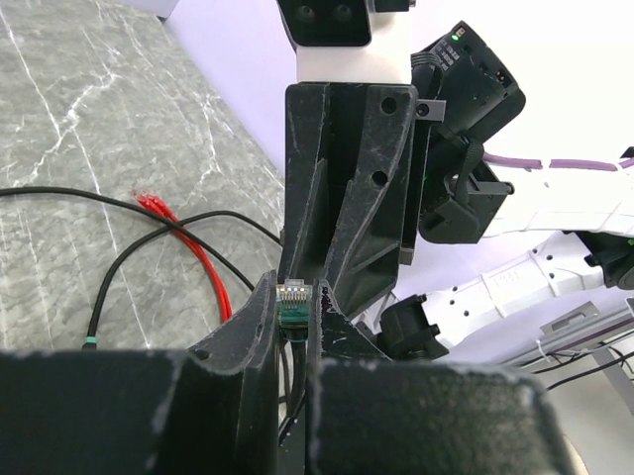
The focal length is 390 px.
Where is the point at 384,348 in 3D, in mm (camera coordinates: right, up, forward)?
(94, -148, 526)

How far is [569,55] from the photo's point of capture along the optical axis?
0.593 m

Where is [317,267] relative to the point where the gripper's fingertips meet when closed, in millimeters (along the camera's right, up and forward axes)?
(7, 4, 40)

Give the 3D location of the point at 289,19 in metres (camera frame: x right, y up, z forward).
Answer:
(-0.012, 0.100, 0.175)

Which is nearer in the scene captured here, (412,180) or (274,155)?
(412,180)

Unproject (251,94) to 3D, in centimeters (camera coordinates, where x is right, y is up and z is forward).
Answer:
(-13.5, 30.5, 80.8)

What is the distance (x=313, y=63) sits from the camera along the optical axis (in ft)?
0.618

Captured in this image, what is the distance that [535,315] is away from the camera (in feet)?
2.424

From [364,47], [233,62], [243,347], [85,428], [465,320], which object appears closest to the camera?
[85,428]

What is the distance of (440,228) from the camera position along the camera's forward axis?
297mm

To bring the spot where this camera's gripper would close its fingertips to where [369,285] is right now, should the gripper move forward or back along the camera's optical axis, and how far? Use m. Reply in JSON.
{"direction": "forward", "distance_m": 0.044}

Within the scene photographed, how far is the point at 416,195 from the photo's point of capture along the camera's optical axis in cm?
20.3

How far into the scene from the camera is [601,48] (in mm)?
577

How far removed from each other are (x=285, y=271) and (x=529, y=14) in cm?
66.2

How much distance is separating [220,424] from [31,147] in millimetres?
458

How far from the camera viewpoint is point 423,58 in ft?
0.798

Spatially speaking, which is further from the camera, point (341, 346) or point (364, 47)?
point (364, 47)

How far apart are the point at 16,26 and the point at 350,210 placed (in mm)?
552

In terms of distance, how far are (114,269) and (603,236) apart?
1.663 feet

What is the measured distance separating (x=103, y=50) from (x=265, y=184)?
0.323m

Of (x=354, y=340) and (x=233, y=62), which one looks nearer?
(x=354, y=340)

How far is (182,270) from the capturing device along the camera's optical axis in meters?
0.446

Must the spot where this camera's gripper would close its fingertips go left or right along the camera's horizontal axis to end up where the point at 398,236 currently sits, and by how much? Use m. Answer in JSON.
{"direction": "right", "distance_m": 0.048}

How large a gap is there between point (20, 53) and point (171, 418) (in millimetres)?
588

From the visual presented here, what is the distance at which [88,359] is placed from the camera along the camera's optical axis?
0.034 m

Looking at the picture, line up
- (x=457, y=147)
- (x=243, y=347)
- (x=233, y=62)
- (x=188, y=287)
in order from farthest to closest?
1. (x=233, y=62)
2. (x=188, y=287)
3. (x=457, y=147)
4. (x=243, y=347)

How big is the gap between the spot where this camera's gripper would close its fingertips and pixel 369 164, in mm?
63
